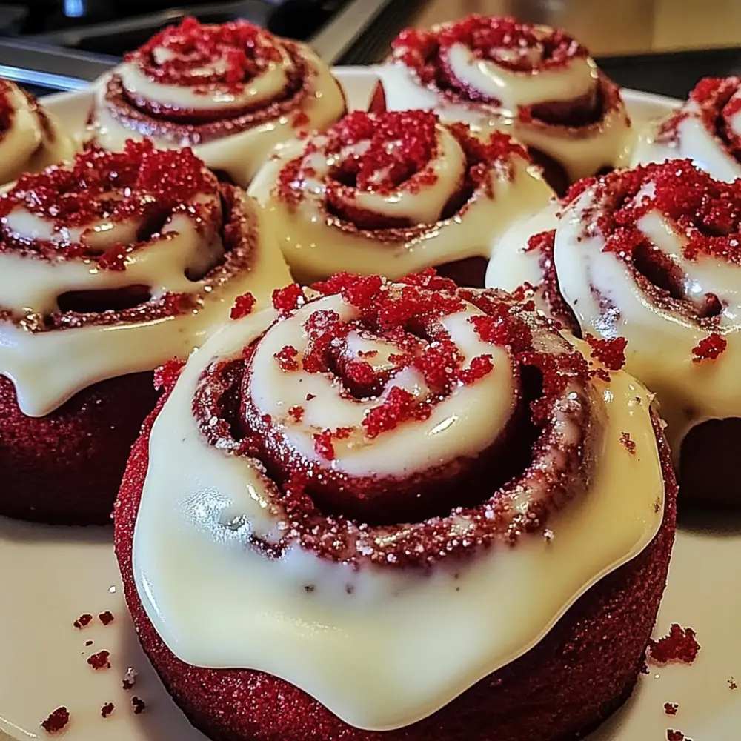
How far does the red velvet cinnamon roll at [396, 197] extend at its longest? 8.0 centimetres
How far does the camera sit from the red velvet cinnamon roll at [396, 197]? 43.9 centimetres
